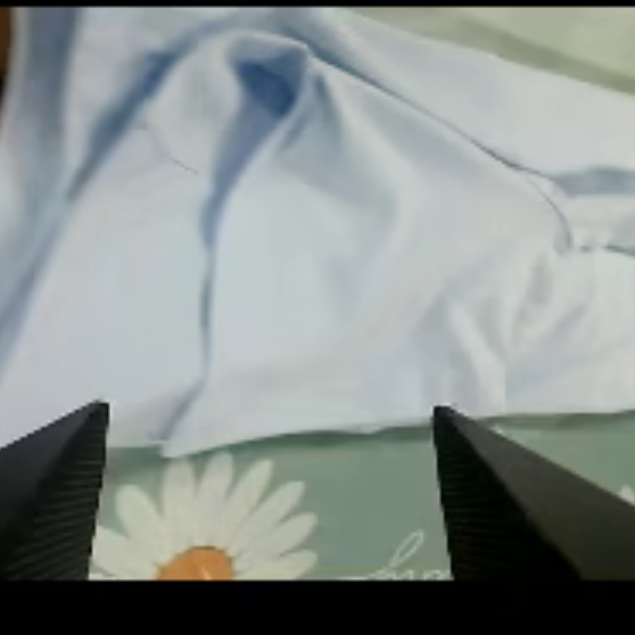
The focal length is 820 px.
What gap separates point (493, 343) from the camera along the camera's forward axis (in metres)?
0.40

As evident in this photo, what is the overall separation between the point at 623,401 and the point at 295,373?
22.5cm

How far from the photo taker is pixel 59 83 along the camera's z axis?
25.5cm

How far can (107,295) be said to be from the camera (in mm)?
283

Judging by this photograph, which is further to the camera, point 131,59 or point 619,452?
point 619,452

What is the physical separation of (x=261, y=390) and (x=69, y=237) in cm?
10.3

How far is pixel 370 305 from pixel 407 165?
0.198 ft

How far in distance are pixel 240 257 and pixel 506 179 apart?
0.14 metres

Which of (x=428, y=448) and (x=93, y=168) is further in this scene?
(x=428, y=448)

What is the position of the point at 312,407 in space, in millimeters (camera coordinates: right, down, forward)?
(-2, 38, 349)

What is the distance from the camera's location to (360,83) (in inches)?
12.41

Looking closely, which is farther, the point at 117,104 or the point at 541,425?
the point at 541,425

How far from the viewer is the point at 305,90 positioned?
30.4 centimetres

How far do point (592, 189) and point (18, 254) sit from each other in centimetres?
27.5

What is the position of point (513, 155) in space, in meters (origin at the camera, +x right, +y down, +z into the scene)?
(0.088, -0.073, 0.371)

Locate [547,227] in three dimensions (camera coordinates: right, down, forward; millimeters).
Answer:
(110, -43, 396)

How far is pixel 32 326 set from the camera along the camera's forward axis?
0.27 m

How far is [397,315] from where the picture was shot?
1.181 ft

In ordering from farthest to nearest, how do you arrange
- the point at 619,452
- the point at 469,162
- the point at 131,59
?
the point at 619,452 → the point at 469,162 → the point at 131,59

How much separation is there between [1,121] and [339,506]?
220 millimetres

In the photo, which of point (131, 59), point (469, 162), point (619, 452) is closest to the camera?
point (131, 59)

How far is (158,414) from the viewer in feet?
1.01

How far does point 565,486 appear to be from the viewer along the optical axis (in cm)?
9.3
